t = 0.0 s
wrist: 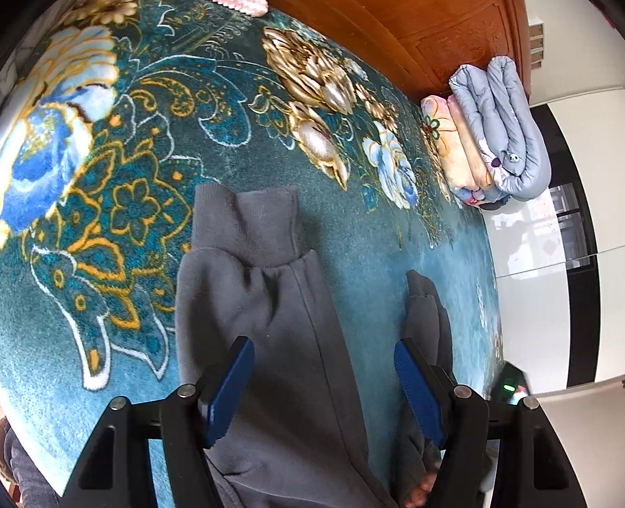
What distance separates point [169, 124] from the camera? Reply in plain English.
I'd say 15.4 centimeters.
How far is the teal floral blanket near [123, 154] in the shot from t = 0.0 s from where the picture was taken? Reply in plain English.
The depth is 12.4 centimeters.
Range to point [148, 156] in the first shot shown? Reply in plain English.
About 13.9 centimeters from the camera.
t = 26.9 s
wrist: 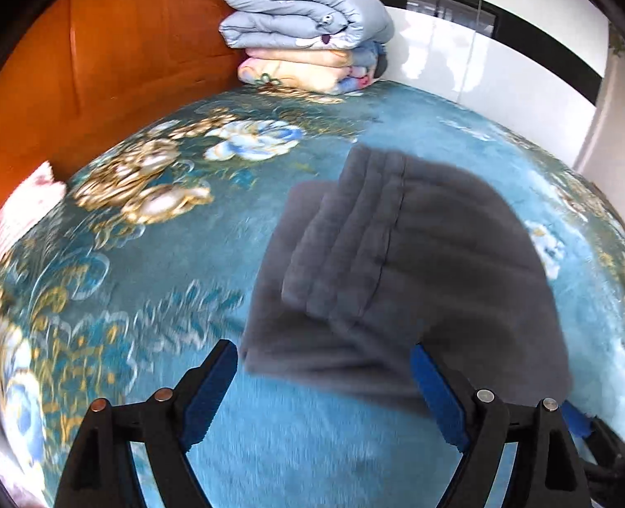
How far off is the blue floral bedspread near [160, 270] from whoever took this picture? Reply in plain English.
Estimated at 19.6 centimeters.
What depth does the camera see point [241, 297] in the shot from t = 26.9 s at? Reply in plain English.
Maybe 18.2 centimeters.
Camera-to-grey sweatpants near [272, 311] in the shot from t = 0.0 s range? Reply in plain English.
Looks like 16.0 centimeters.
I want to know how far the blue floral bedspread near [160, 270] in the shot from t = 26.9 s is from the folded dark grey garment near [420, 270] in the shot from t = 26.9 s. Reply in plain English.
I'd say 20.4 centimeters.
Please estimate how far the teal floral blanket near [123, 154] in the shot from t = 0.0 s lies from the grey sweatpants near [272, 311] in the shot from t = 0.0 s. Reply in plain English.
They're about 14.9 centimeters apart.
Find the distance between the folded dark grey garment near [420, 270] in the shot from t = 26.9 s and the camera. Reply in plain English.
12.2 centimeters.
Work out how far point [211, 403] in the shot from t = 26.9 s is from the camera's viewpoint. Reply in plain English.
Looks like 7.3 centimeters.
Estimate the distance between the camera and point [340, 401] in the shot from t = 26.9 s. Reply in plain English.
13.2 centimeters or so.
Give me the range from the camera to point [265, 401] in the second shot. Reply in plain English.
I'd estimate 12.9 centimeters.
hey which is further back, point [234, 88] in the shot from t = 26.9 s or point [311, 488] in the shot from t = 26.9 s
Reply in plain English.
Point [234, 88] in the shot from t = 26.9 s, by depth.
